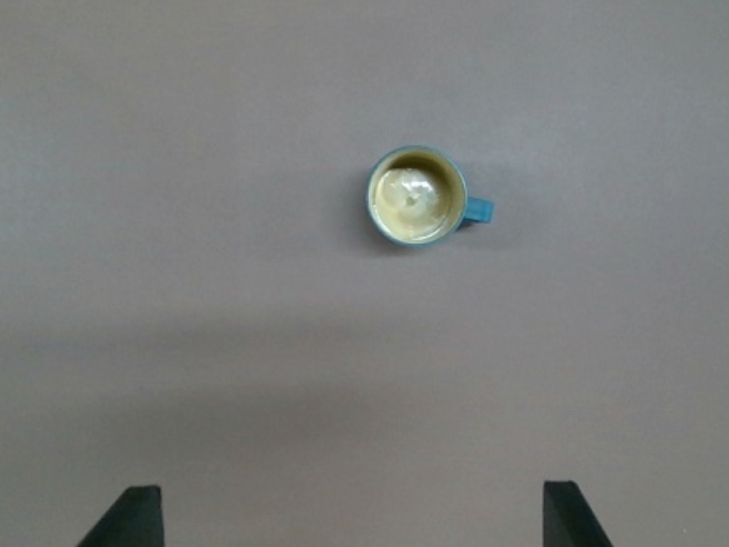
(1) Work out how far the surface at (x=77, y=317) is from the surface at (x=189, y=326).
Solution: 10.9 centimeters.
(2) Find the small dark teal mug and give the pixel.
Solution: (x=417, y=199)
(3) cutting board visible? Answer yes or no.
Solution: No.
